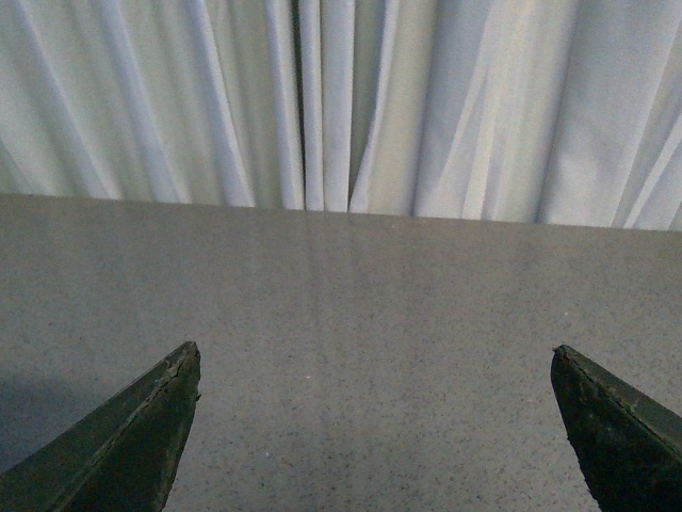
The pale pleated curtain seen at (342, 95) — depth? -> Around 551 mm.
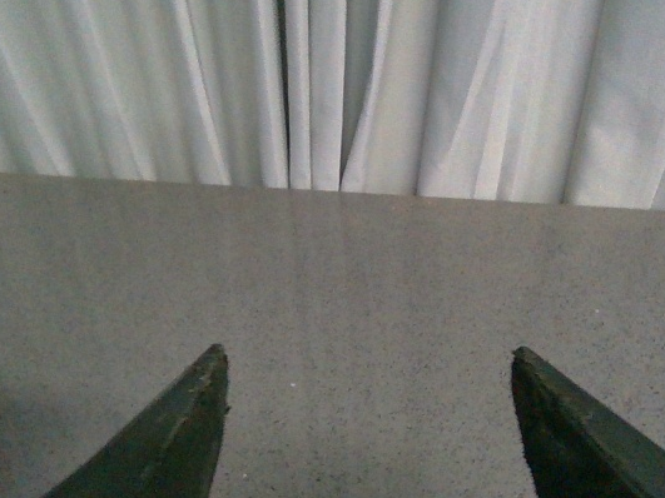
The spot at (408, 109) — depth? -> Around 599 mm.
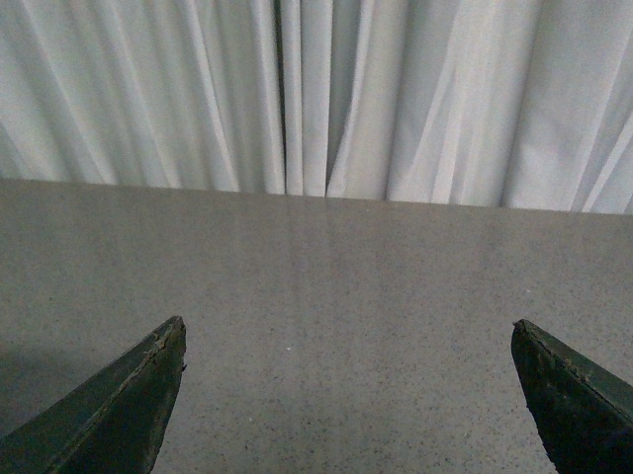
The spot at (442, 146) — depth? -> Around 562 mm.
